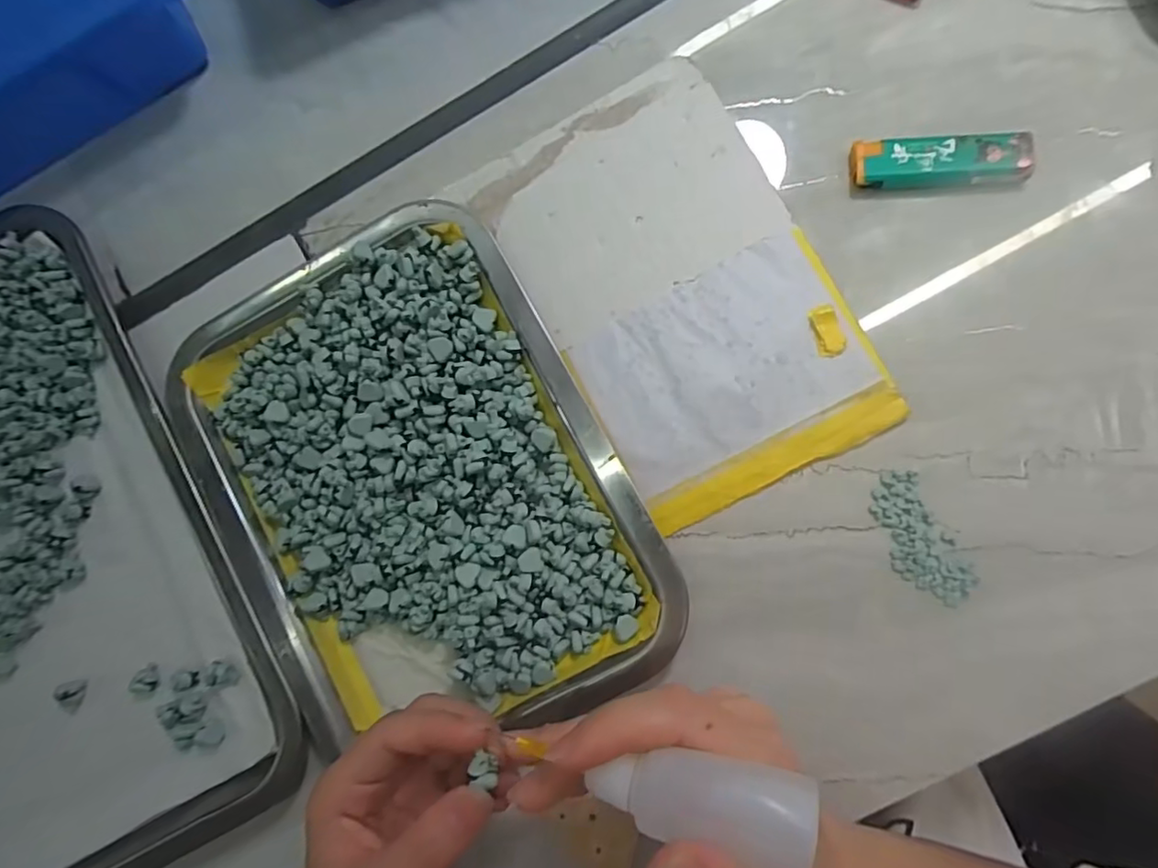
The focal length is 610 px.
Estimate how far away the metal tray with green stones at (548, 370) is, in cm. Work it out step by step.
Edges: (288, 272), (538, 724)
True size ≈ 25.9 cm
Size in pixels = √((538 - 288)² + (724 - 272)²) = 517 px
Distance from the camera = focal length × true size / size in pixels = 610 × 25.9 / 517 = 30.6 cm
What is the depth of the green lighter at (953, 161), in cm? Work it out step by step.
Edges: (849, 166), (1035, 157)
True size ≈ 8.9 cm
Size in pixels = √((1035 - 849)² + (166 - 157)²) = 186 px
Distance from the camera = focal length × true size / size in pixels = 610 × 8.9 / 186 = 29.2 cm
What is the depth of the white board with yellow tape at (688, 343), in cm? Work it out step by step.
Edges: (575, 115), (780, 481)
True size ≈ 20.9 cm
Size in pixels = √((780 - 575)² + (481 - 115)²) = 420 px
Distance from the camera = focal length × true size / size in pixels = 610 × 20.9 / 420 = 30.4 cm
